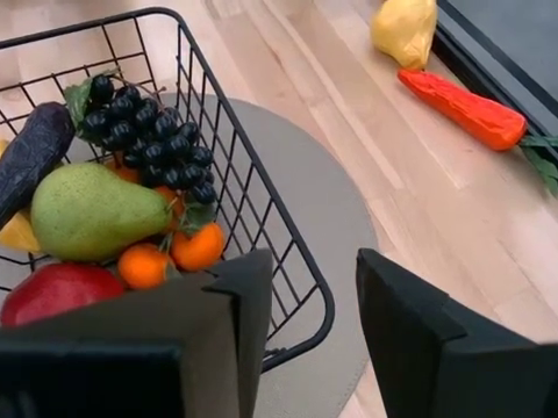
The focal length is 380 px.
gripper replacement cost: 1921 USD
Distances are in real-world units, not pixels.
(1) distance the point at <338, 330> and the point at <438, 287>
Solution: Around 10.3cm.
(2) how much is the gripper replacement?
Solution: The gripper replacement costs 1921 USD.
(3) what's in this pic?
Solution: It shows a black wire basket holding a green pear, dark grapes, small orange fruits and other produce, with a black gripper in front of it.
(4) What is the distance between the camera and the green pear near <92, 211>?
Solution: Around 26.1cm.
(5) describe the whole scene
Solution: A black wire basket of produce sits partly on a round grey mat on a light wooden surface. A red-orange carrot-like item with green leaves and a yellow item lie to the right, near a dark-edged object in the top right corner. Black gripper fingers reach in from the bottom.
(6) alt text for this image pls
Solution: A black gripper over a wire basket of fruit and vegetables on a wooden table.
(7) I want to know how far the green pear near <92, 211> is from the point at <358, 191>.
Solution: Around 24.6cm.
